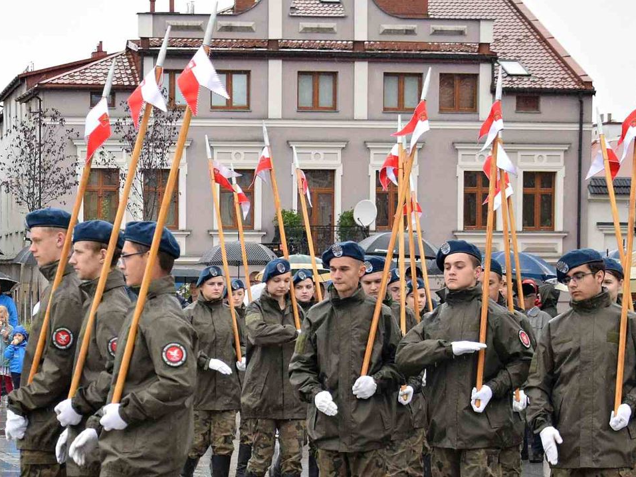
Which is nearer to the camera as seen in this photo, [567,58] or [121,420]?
[121,420]

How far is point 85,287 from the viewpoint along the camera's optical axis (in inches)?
286

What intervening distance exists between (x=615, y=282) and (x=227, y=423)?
365 centimetres

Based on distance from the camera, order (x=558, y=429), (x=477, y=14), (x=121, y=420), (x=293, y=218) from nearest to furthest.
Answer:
1. (x=121, y=420)
2. (x=558, y=429)
3. (x=293, y=218)
4. (x=477, y=14)

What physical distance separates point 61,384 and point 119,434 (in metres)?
0.83

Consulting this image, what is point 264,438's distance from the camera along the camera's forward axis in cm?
1083

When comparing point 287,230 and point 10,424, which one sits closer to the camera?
point 10,424

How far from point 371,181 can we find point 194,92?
32792 mm

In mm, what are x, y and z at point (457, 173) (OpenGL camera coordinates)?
(4149, 1946, -39862)

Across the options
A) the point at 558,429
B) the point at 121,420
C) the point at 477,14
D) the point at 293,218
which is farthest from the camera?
the point at 477,14

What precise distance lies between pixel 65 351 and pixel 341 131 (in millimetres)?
32662

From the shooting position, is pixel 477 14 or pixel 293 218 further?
pixel 477 14

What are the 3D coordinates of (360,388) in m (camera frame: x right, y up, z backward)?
(0.26, -0.92, -8.22)

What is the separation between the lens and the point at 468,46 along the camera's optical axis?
39547 millimetres

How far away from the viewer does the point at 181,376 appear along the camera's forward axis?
6242 millimetres

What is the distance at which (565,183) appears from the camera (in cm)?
4017

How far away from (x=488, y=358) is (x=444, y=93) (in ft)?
105

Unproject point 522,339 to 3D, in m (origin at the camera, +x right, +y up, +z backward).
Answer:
(1.26, -0.63, -8.31)

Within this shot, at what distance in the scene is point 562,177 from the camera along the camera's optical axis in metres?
40.2

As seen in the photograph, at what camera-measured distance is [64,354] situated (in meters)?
7.05

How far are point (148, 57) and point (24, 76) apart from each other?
9752 millimetres

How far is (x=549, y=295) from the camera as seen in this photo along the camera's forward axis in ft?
49.2

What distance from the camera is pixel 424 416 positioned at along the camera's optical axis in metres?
8.56
